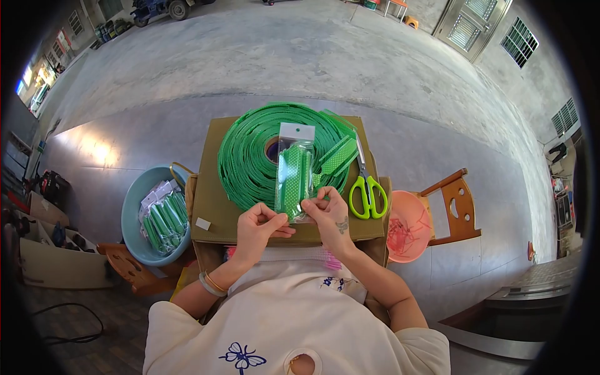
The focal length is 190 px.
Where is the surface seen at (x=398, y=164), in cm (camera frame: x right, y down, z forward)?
(60.7, -14.4, 100.9)

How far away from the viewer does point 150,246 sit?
20.74 inches

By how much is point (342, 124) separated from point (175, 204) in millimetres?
571

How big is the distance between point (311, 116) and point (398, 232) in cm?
51.9

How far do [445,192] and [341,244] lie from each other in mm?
561

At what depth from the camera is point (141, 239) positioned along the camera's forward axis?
1.727 ft

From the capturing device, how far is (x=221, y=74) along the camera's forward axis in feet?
4.16

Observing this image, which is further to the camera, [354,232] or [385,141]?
[385,141]

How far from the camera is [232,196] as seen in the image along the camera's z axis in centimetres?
37.6

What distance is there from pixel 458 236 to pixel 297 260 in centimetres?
59.2

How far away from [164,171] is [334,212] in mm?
637

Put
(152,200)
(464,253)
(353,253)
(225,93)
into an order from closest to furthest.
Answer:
(353,253)
(152,200)
(464,253)
(225,93)

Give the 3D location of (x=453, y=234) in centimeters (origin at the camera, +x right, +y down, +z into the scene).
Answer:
(58.0, 17.0, 51.1)

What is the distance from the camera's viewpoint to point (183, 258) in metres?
0.54

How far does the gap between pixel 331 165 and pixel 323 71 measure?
49.71 inches

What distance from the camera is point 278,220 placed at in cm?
31.6

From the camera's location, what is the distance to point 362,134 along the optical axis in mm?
499

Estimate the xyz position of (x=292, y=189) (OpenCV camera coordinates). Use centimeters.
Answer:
(-0.4, 0.2, 33.5)

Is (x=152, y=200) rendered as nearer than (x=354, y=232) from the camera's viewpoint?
No

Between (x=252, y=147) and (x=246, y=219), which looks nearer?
(x=246, y=219)

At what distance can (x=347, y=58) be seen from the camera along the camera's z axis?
54.51 inches

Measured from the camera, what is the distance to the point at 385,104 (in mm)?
1214

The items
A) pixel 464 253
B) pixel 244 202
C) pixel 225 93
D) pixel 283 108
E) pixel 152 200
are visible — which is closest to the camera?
pixel 244 202
